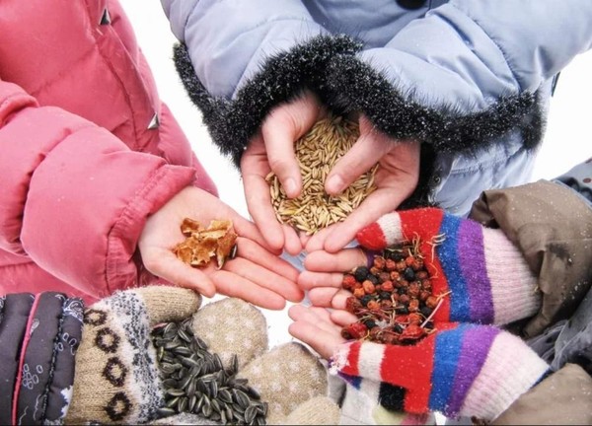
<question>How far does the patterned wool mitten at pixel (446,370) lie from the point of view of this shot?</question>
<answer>I'd say 0.560 m.</answer>
